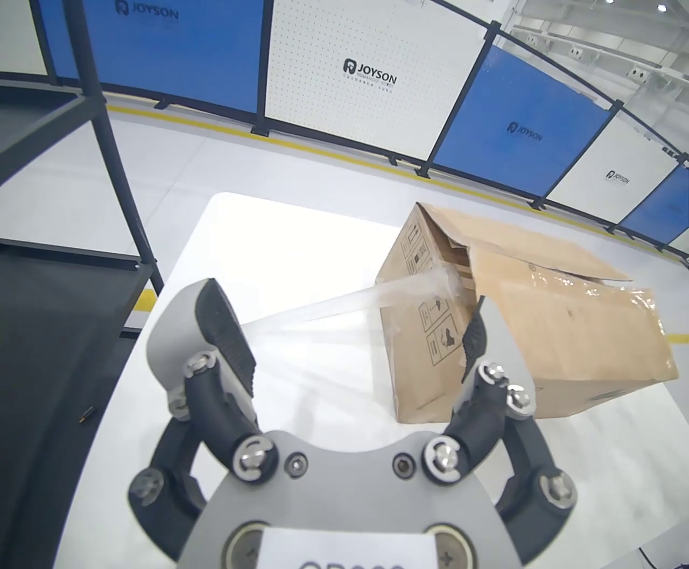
### what depth is the surface at [431, 301] at
[cm] Format: JSON
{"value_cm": 27}

### what is the distance from camera to the surface at [497, 185] minus the distance to the surface at [219, 253]
[cm] Format: JSON
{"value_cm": 208}

### How far does the surface at [597, 97] lie from the point of view of this shot? [cm] Format: JSON
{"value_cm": 187}

